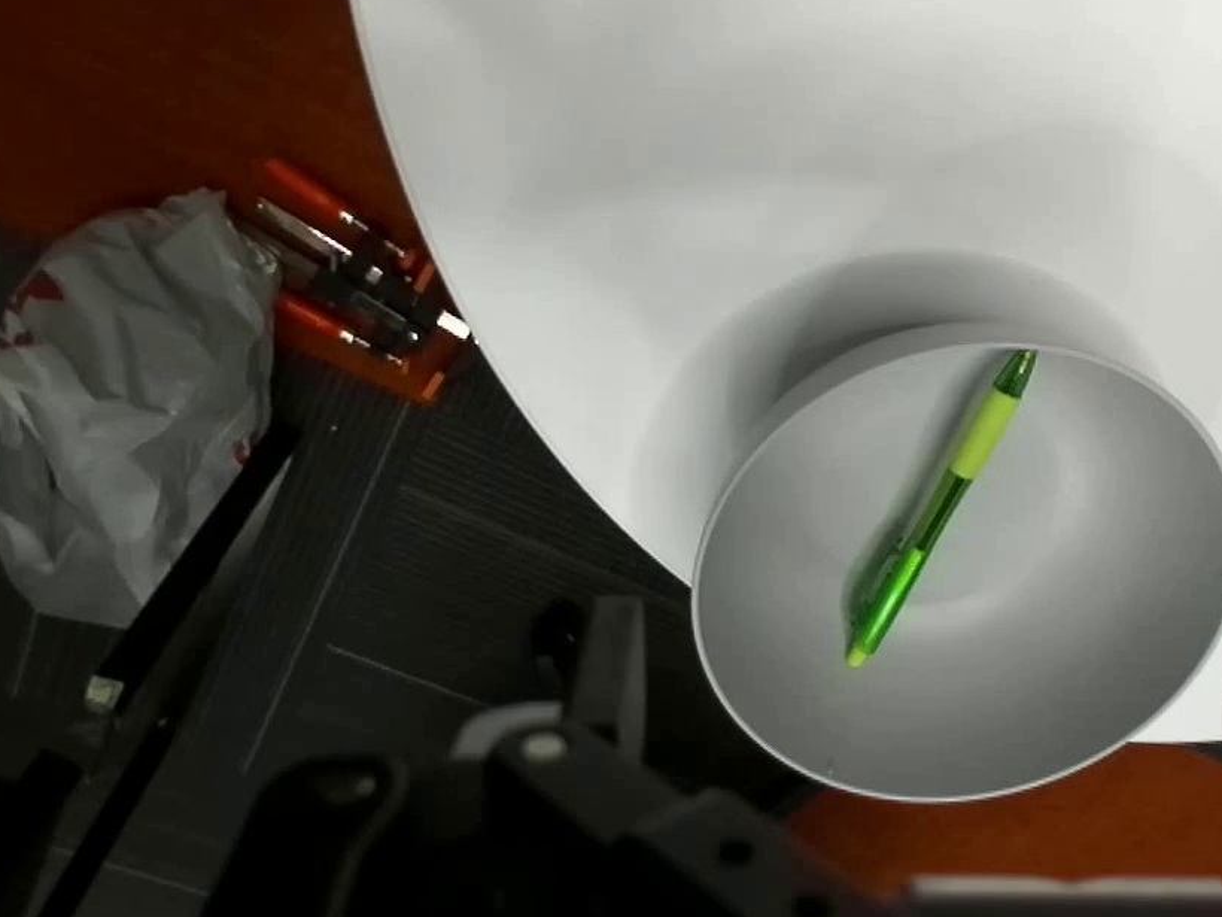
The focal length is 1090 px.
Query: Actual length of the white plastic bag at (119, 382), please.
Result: 35.3cm
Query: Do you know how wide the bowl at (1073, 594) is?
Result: 15.5cm
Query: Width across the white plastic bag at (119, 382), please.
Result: 23.5cm
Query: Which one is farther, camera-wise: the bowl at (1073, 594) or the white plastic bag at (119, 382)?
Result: the white plastic bag
